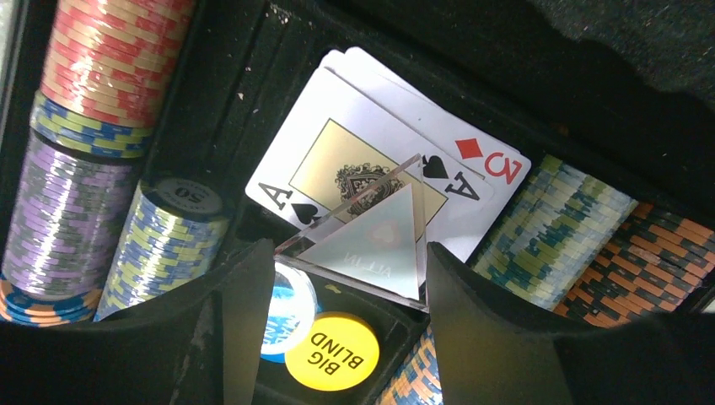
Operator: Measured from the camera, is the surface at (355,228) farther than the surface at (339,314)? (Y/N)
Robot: N
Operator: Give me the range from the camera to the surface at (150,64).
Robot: 13.2 centimetres
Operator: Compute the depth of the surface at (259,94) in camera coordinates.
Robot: 16.3 centimetres
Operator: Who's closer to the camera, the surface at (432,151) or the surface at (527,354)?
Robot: the surface at (527,354)
